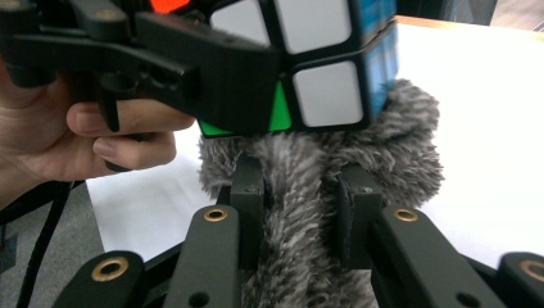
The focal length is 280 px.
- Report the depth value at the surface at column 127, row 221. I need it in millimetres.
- Around 249 millimetres.
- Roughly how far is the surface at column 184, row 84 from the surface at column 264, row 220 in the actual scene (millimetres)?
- Straight line: 42 millimetres.
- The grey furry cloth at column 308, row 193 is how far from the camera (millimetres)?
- Maybe 78 millimetres.
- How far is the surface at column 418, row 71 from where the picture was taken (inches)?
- Approximately 13.4 inches.
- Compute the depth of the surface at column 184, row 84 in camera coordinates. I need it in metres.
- Estimated at 0.068 metres.
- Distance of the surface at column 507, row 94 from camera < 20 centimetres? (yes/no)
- no
